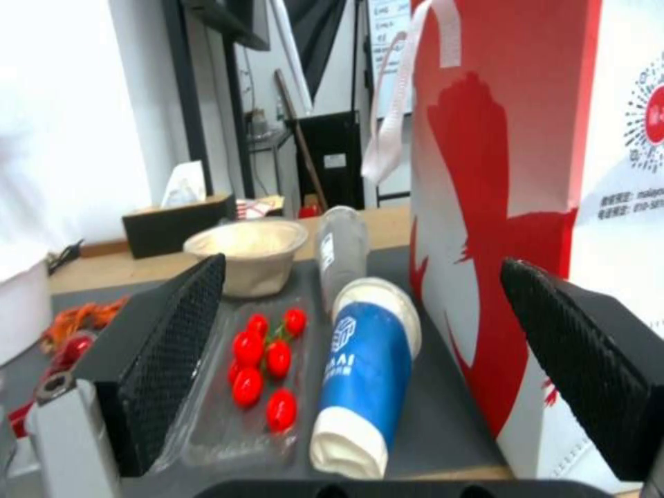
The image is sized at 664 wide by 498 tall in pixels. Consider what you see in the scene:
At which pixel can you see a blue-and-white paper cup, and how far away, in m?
[364, 374], 0.271 m

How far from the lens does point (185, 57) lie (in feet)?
2.841

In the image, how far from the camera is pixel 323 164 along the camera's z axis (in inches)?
104.22

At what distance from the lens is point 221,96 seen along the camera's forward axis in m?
1.224

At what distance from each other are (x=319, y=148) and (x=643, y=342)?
261.4 centimetres

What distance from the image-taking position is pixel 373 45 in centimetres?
217.8

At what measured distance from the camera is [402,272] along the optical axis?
545 millimetres

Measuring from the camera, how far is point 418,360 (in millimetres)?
372

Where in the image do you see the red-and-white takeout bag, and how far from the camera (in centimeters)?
(526, 208), 20.4 centimeters

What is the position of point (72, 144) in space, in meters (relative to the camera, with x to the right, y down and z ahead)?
(-0.588, -0.179, 0.749)

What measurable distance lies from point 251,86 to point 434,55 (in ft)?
7.570

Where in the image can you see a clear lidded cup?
(341, 252)

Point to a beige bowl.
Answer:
[250,252]

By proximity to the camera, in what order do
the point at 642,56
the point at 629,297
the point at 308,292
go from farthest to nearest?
the point at 308,292
the point at 629,297
the point at 642,56

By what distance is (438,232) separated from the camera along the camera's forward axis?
1.060ft

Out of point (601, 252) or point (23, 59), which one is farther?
point (23, 59)

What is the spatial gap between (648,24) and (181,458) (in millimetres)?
384

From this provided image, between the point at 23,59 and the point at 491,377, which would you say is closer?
the point at 491,377

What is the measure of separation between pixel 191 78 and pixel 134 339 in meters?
0.951

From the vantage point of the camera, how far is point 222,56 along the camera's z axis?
4.082ft

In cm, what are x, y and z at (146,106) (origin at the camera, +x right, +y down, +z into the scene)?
(-46.9, -27.1, 83.7)
